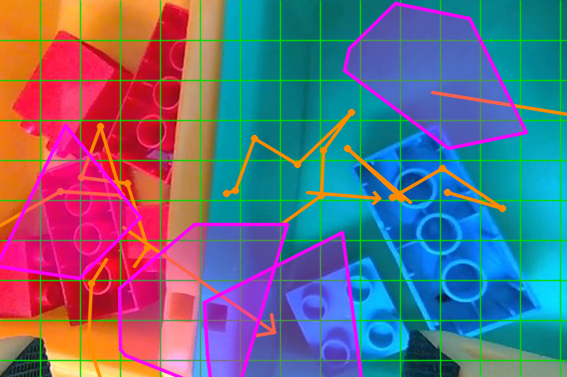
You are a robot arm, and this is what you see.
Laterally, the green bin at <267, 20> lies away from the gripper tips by 11 mm to the right.
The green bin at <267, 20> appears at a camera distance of 124 mm.
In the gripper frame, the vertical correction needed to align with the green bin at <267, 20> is 54 mm up.
